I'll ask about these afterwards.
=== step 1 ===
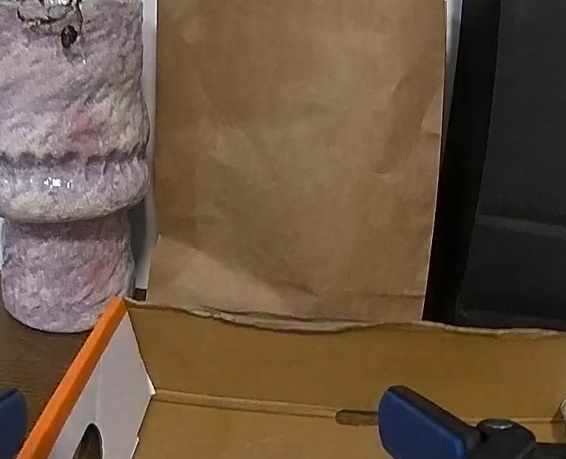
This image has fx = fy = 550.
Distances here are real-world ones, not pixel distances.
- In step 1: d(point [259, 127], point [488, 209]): 160 mm
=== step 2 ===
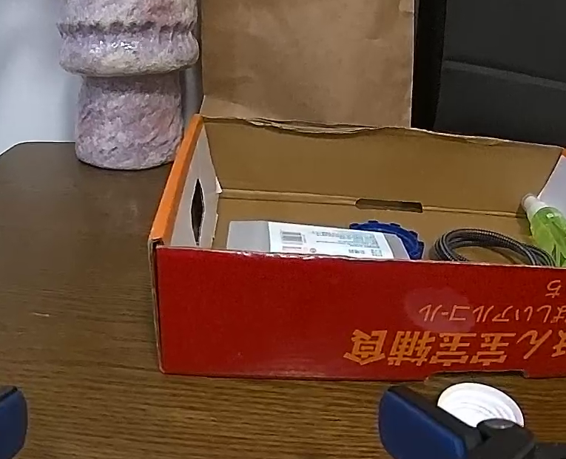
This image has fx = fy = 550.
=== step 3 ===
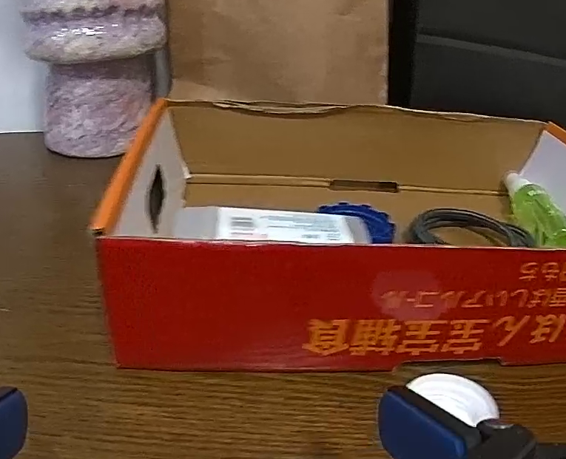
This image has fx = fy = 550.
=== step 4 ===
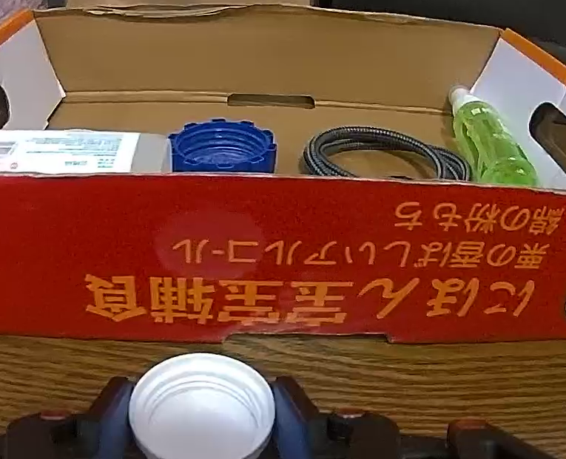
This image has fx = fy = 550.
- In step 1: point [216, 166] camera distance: 384 mm
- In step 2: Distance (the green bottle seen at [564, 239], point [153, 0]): 380 mm
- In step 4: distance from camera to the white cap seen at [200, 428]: 133 mm
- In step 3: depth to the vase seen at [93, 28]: 421 mm
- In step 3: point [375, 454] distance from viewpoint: 208 mm
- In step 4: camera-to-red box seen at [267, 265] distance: 165 mm
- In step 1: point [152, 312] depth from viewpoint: 303 mm
